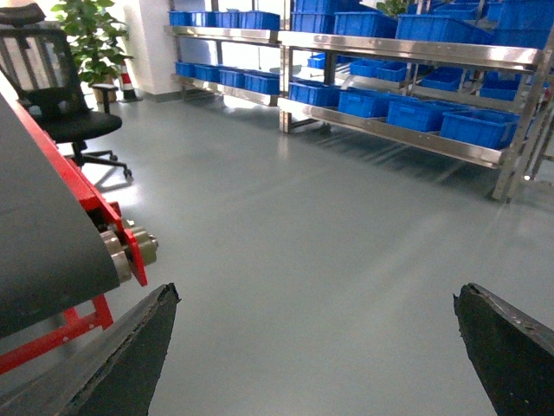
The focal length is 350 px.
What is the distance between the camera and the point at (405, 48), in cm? 218.7
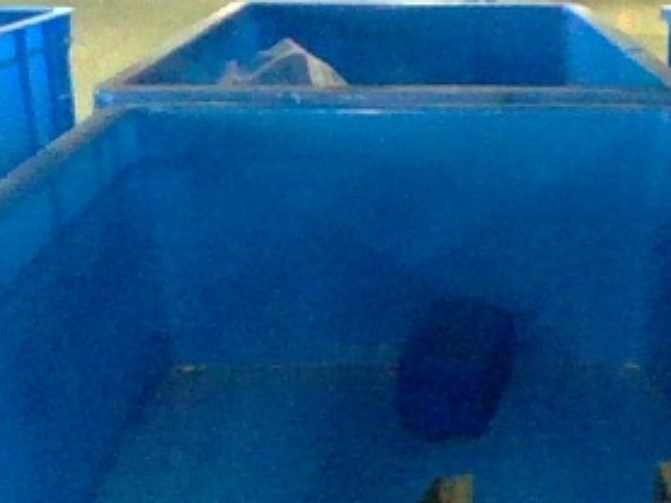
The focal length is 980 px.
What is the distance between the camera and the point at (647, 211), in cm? 52.6
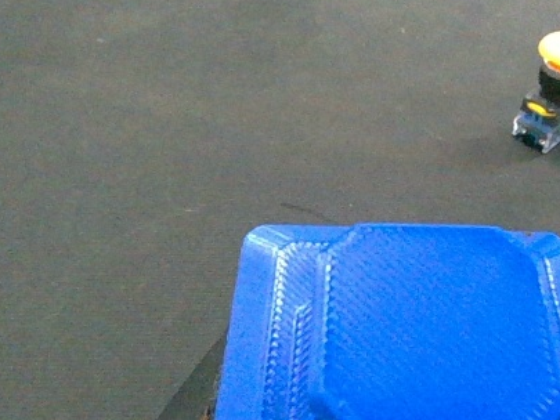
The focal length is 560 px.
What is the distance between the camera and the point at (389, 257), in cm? 6.8
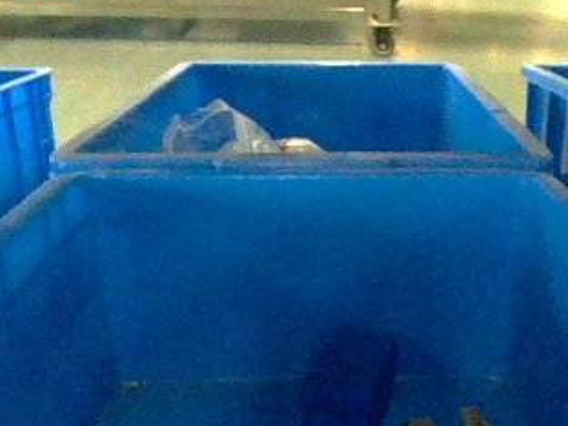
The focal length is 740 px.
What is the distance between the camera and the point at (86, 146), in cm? 56.0
